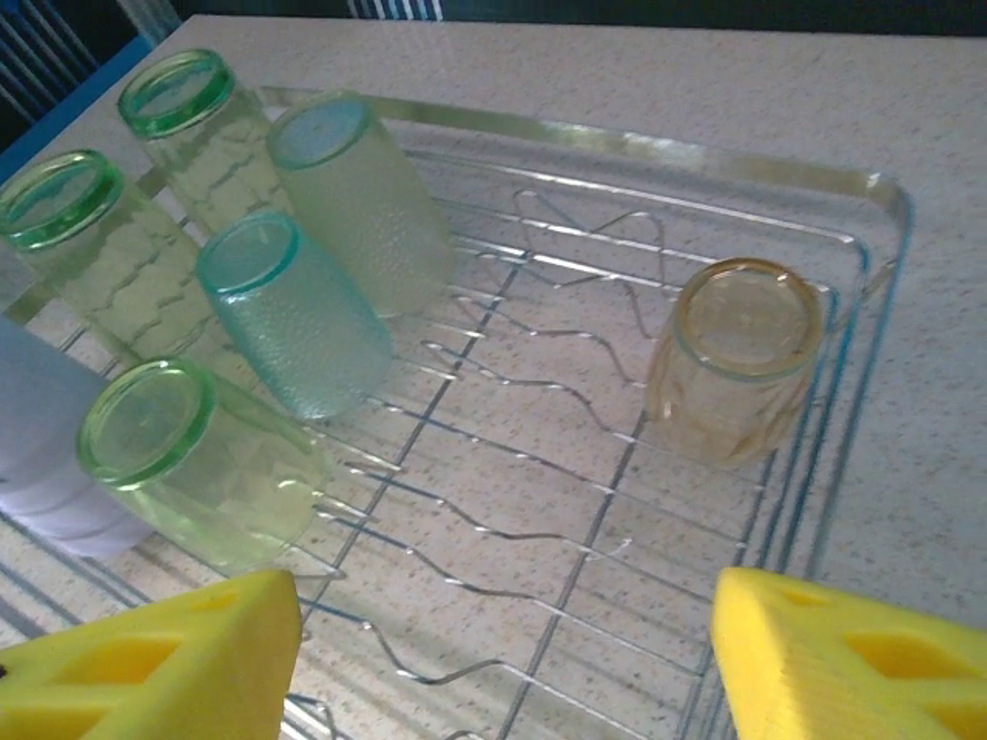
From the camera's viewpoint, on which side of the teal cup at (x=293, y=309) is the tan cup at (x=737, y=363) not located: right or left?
left
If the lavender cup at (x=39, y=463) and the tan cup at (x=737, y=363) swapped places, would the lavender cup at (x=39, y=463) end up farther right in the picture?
yes
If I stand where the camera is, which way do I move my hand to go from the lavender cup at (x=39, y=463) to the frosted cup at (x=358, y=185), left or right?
right
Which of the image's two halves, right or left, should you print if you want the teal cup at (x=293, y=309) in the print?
left
